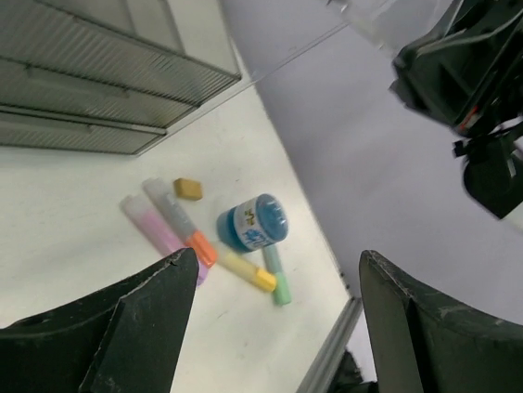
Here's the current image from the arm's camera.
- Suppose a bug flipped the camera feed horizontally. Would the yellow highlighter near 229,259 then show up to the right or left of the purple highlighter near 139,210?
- left
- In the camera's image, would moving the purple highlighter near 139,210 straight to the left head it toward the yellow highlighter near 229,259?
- no
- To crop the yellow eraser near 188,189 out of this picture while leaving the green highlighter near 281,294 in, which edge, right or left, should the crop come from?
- left
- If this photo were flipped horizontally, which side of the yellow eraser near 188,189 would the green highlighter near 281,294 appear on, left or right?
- left
